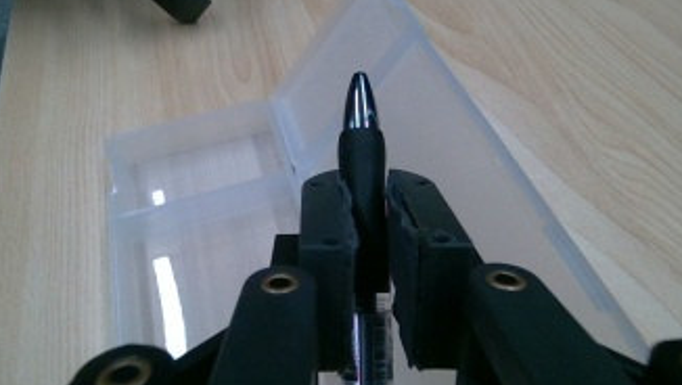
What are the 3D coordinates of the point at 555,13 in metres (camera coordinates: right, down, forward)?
(0.126, -0.106, 0.267)

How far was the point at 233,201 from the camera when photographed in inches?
7.48

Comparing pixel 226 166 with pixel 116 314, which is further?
pixel 226 166

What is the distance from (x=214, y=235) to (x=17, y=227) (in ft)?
0.27

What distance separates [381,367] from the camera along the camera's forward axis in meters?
0.09

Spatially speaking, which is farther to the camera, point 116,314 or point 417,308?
point 116,314

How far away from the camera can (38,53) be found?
0.805 ft

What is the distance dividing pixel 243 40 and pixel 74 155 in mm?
108

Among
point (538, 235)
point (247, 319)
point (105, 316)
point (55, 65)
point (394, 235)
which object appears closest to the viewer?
point (247, 319)

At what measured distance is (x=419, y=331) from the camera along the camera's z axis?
0.255 ft

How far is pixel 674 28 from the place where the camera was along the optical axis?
0.853 feet

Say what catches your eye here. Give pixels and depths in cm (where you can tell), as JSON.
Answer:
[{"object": "clear plastic box", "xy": [197, 197]}, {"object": "black pen", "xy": [362, 149], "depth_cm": 9.8}]

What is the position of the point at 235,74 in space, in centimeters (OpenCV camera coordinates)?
(-5.6, -6.3, 23.6)

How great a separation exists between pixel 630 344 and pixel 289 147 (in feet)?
0.49

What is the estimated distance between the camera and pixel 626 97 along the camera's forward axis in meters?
0.23

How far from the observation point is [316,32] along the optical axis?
0.808 feet

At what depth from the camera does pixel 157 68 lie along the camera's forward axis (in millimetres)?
239

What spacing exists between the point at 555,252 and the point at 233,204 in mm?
131
